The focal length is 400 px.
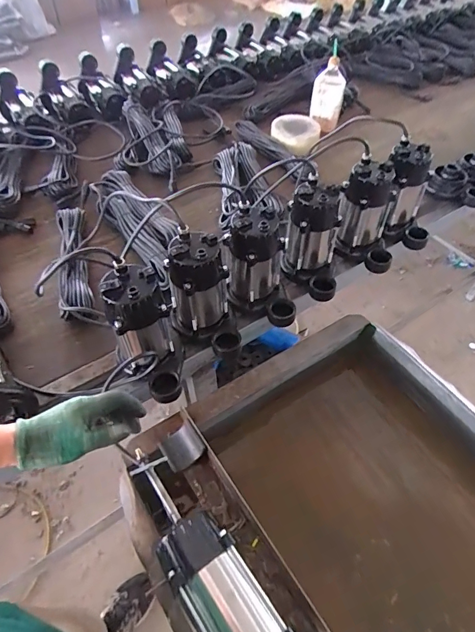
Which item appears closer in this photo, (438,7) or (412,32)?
(412,32)

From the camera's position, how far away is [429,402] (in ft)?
2.476

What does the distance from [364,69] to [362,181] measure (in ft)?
2.856

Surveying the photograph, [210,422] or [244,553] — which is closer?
[244,553]

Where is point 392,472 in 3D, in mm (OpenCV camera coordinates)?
(281, 285, 734)

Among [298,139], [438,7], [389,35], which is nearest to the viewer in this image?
[298,139]

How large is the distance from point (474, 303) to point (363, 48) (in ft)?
3.841

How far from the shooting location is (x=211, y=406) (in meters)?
0.697

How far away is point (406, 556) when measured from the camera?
2.294 ft

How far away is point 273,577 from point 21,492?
3.659 ft

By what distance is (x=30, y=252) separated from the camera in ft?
3.436

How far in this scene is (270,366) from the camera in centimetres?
75.4

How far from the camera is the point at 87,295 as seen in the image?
818 mm

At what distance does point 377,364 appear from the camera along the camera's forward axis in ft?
2.658

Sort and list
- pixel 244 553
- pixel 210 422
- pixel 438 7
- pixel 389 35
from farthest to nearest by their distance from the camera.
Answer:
pixel 438 7, pixel 389 35, pixel 210 422, pixel 244 553

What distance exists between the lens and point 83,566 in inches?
47.47

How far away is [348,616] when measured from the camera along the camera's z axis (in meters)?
0.671

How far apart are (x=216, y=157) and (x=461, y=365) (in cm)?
124.8

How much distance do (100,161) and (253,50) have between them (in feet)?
2.781

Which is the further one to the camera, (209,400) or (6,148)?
(6,148)

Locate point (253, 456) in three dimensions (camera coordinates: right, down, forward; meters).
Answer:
(0.030, 0.271, 0.775)

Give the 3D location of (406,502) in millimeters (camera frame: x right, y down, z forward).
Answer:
(302, 333, 719)

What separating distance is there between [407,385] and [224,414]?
362 millimetres
